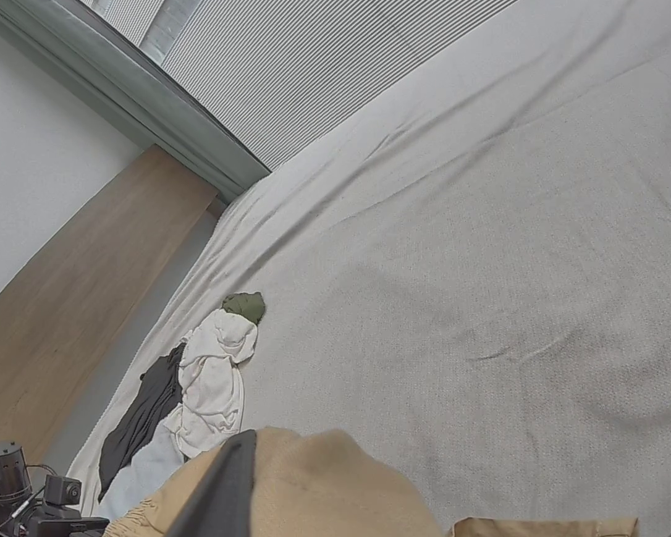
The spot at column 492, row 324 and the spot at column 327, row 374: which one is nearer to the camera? the spot at column 492, row 324
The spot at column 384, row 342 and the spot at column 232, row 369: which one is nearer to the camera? the spot at column 384, row 342
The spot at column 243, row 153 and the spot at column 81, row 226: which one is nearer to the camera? the spot at column 81, row 226
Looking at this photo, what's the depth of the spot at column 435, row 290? 33.2 cm
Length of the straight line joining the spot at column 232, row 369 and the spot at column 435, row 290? 31.9 cm
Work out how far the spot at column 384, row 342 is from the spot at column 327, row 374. 7.5 cm
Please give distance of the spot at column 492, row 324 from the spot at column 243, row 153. 125.7 cm
